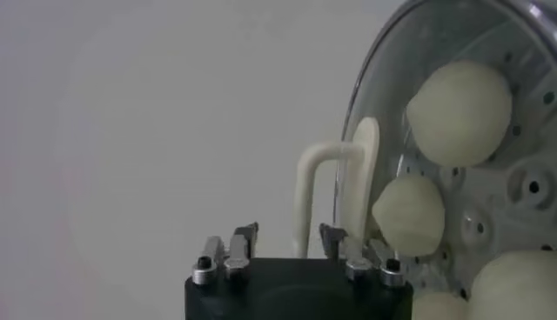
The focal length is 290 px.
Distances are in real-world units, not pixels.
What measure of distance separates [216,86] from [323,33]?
218 millimetres

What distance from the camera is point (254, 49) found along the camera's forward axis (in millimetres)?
517

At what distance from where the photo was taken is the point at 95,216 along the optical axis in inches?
21.15

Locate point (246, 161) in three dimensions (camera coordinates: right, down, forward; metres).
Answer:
(-0.059, -0.007, 0.538)

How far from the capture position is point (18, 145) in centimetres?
51.7

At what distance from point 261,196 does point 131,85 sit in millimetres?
307

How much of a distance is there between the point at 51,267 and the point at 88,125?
0.925ft

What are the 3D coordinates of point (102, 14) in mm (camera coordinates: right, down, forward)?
(-308, -263, 497)

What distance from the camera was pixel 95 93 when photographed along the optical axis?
0.51 m

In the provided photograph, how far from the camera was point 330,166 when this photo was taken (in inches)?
21.21

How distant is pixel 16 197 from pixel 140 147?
0.25 meters

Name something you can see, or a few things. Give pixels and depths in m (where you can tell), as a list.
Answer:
- lid [383,88]
- baozi [412,213]: 0.268 m

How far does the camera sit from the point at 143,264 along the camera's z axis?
556 mm

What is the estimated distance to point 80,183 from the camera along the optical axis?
0.53 m

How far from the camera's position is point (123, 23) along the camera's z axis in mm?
500
